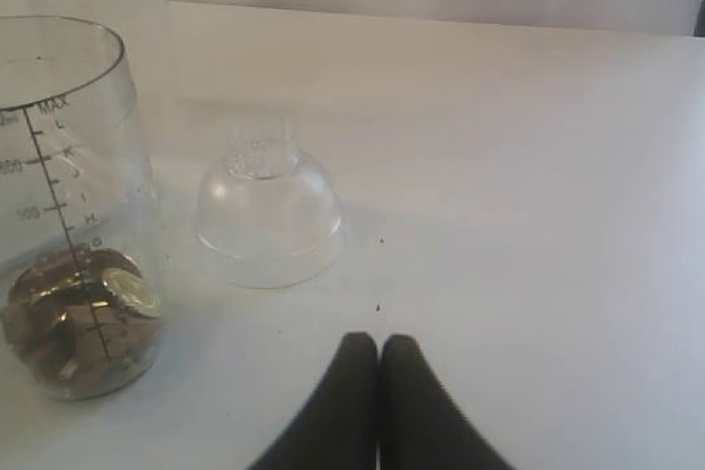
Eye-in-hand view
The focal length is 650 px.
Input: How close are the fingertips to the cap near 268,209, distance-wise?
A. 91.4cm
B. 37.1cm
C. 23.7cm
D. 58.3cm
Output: C
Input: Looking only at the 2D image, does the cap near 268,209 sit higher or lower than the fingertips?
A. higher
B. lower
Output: A
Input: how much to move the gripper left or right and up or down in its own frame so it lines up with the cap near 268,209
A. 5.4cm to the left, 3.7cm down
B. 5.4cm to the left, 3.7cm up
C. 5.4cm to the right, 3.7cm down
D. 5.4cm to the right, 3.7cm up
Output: A
